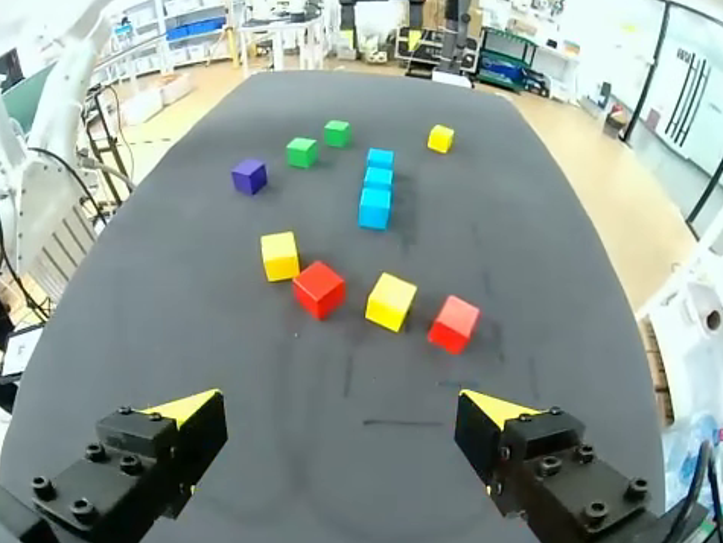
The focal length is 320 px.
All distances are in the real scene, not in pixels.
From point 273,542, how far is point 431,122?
2.030 feet

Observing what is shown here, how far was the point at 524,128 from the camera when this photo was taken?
22.79 inches

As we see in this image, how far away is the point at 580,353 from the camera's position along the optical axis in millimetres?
256

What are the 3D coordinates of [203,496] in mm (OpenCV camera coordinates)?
(-110, 157, 164)

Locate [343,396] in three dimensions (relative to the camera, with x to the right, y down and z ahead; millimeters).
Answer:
(-13, 92, 225)

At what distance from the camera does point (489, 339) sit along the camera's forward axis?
0.263 m

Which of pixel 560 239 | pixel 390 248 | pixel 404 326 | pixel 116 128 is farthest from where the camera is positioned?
pixel 116 128

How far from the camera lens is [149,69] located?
10.845 ft

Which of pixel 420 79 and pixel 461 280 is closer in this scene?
pixel 461 280

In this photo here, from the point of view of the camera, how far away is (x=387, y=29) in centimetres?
323.6

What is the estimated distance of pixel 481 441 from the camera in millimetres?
82

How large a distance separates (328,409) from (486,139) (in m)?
0.515

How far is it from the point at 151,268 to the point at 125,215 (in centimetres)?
12.7

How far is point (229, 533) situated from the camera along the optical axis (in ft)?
0.490

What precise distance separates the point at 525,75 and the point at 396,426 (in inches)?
186.42

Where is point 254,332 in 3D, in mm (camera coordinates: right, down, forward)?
(-88, 50, 253)

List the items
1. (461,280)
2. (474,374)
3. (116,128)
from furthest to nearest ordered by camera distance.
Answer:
(116,128) → (461,280) → (474,374)

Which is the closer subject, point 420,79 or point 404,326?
point 404,326

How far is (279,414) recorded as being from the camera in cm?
21.2

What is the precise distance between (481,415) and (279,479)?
0.165 meters

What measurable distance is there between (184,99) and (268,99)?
288.2cm

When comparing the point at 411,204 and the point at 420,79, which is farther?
the point at 420,79

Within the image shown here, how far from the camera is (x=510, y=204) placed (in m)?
0.391
